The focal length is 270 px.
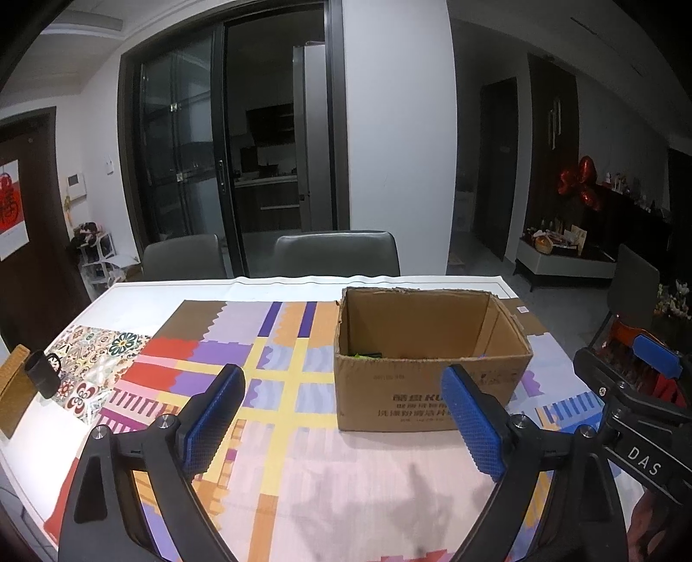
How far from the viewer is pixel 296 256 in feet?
2.542

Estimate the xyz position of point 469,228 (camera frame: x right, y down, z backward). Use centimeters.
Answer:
(177.9, -92.0, -334.6)

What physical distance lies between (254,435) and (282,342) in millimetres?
215

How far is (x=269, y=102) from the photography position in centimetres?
268.6

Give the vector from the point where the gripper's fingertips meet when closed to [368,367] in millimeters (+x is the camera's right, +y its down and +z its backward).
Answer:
(27, 40, -133)

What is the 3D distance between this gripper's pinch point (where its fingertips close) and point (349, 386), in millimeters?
165

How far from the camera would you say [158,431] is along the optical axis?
0.060 metres

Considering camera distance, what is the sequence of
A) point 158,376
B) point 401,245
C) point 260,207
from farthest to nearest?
point 260,207 > point 401,245 > point 158,376

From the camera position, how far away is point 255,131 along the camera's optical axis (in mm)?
2988

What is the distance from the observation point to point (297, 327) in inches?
22.09

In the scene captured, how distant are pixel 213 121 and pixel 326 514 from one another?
1774 millimetres

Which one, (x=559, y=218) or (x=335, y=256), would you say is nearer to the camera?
(x=335, y=256)

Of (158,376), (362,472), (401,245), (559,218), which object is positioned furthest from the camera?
(559,218)

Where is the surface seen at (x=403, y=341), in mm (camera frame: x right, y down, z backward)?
(100, 78, -423)

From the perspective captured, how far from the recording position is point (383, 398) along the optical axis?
288 mm

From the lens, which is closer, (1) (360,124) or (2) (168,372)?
(2) (168,372)

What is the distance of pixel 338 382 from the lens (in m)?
0.281

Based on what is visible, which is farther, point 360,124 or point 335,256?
point 360,124

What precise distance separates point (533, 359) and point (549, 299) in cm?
211.9

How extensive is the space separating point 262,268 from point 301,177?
1.130 meters

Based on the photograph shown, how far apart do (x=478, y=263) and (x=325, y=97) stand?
2215 millimetres

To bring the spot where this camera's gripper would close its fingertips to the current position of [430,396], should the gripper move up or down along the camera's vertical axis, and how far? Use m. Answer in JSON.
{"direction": "down", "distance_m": 0.083}

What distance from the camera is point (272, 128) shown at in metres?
2.978

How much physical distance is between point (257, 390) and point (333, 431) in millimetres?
149

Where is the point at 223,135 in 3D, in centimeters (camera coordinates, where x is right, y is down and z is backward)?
(-70.3, -93.8, -125.6)

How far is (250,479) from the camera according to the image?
0.270m

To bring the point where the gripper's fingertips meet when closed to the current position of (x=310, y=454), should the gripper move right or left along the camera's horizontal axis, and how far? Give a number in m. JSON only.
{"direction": "left", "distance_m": 0.043}
